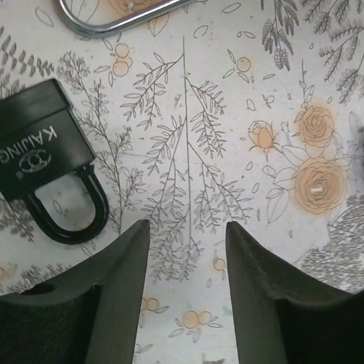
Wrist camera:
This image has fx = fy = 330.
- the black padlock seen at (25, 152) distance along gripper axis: 3.8 cm.
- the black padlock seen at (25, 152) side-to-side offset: 8.4 cm left.
